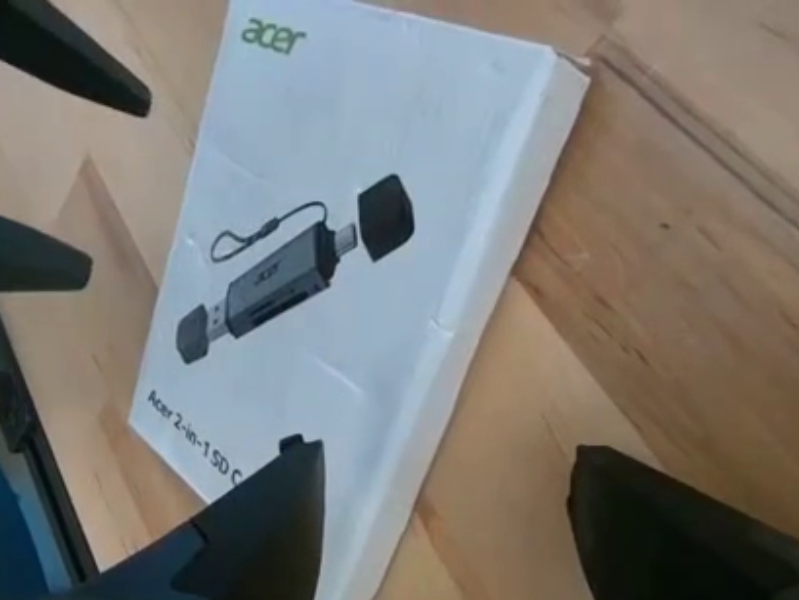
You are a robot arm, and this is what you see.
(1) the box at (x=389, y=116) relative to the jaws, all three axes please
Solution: Left: 0.5 in; up: 2.2 in; forward: 1.2 in.
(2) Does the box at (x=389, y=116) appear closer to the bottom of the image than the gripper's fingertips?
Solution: No.
